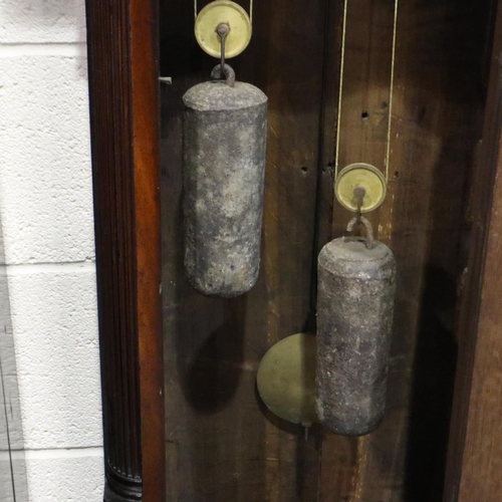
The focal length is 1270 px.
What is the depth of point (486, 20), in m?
1.26
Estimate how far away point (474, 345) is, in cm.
119.0
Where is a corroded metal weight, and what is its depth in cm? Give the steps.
Location: (223, 185)
Edges: (221, 295), (225, 64)
Size in the image = sqrt((225 - 221)**2 + (295 - 64)**2) = 231 px
Physical size ~ 21.0 cm
Depth = focal length * physical size / size in the image = 1270 * 21.0 / 231 = 115.5 cm
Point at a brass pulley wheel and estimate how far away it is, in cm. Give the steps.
Location: (362, 181)
Edges: (335, 184), (386, 190)
Size in the image = sqrt((386 - 335)**2 + (190 - 184)**2) = 51 px
Physical size ~ 4.9 cm
Depth = focal length * physical size / size in the image = 1270 * 4.9 / 51 = 122.0 cm
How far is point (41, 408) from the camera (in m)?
1.40
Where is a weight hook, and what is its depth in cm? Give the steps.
Location: (366, 227)
Edges: (352, 218), (373, 242)
Size in the image = sqrt((373 - 352)**2 + (242 - 218)**2) = 32 px
Physical size ~ 3.1 cm
Depth = focal length * physical size / size in the image = 1270 * 3.1 / 32 = 123.0 cm
